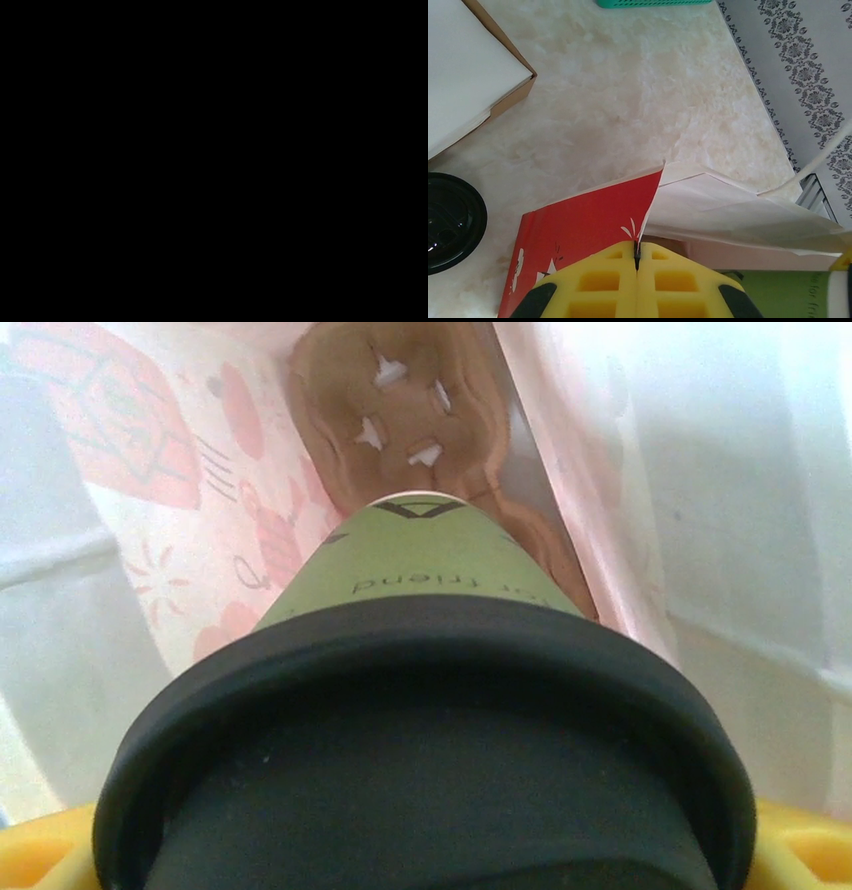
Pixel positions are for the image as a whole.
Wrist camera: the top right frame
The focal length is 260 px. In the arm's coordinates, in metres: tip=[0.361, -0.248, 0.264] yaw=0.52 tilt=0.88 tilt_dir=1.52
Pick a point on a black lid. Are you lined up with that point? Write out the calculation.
Black lid: at (451, 222)
Going straight down, the gripper lands at: (521, 236)
Error right in the picture ≈ -0.066 m
Error up in the picture ≈ 0.014 m
Picture right, in the arm's axes = (cos(yaw), sin(yaw)) = (cos(0.52), sin(0.52)) = (0.868, 0.497)
Picture up, in the arm's axes = (-sin(yaw), cos(yaw)) = (-0.497, 0.868)
Move = error right × picture right + error up × picture up = -0.066 × (0.868, 0.497) + 0.014 × (-0.497, 0.868) = (-0.064, -0.021) m
Goal = tip + move = (0.361, -0.248) + (-0.064, -0.021) = (0.297, -0.269) m
Length of the move = √((-0.064)² + (-0.021)²) = 0.067 m
Lined up (within 0.02 m)? 0.067 ≥ 0.02, so no
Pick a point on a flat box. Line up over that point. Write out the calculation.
Flat box: at (467, 73)
Going straight down, the gripper lands at: (521, 236)
Error right in the picture ≈ -0.073 m
Error up in the picture ≈ 0.158 m
Picture right, in the arm's axes = (cos(yaw), sin(yaw)) = (cos(0.52), sin(0.52)) = (0.868, 0.497)
Picture up, in the arm's axes = (-sin(yaw), cos(yaw)) = (-0.497, 0.868)
Move = error right × picture right + error up × picture up = -0.073 × (0.868, 0.497) + 0.158 × (-0.497, 0.868) = (-0.142, 0.101) m
Goal = tip + move = (0.361, -0.248) + (-0.142, 0.101) = (0.219, -0.147) m
Length of the move = √((-0.142)² + 0.101²) = 0.174 m
Lined up already (within 0.02 m)? 0.174 ≥ 0.02, so no
